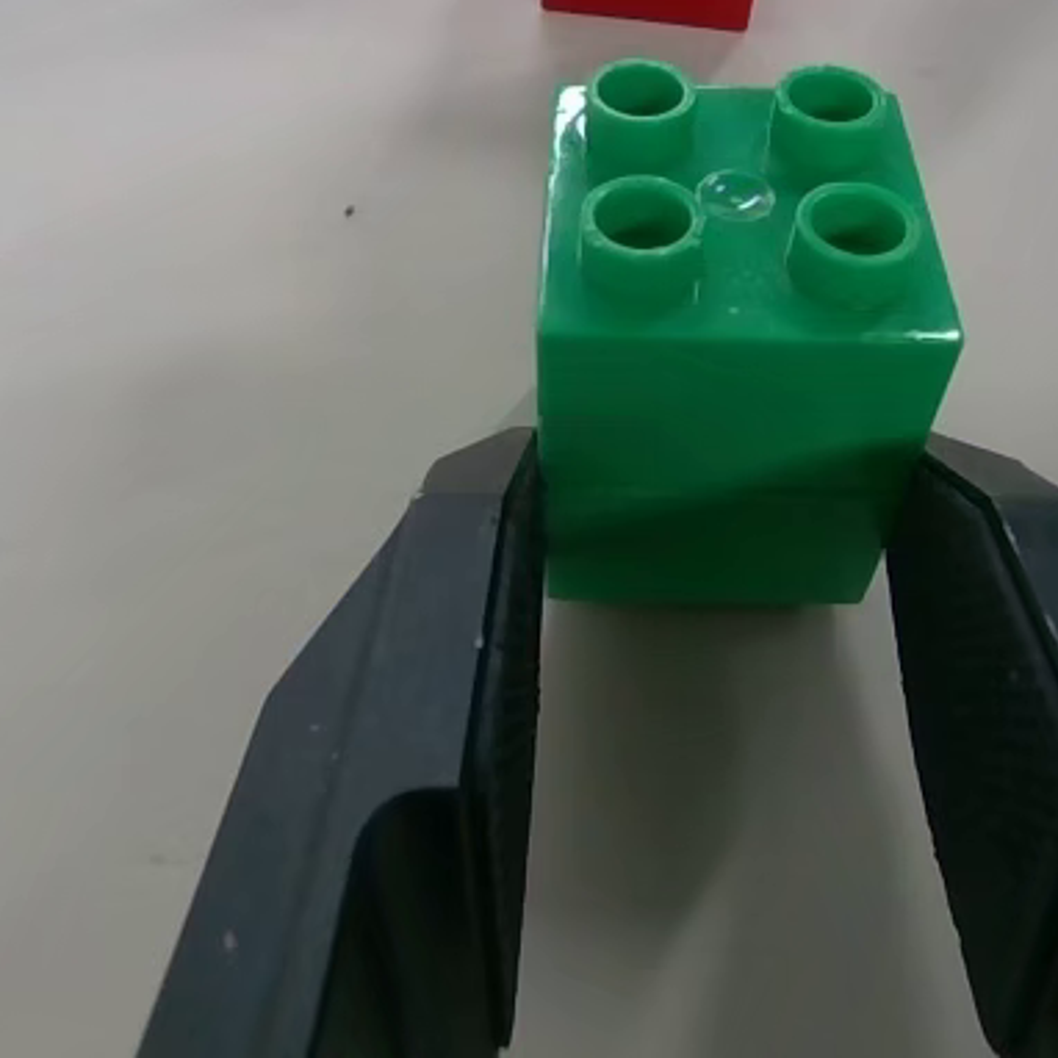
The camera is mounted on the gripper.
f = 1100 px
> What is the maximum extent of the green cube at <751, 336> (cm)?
About 4.6 cm.
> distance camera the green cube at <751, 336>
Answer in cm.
About 7.9 cm.
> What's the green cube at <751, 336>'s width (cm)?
About 3.0 cm.
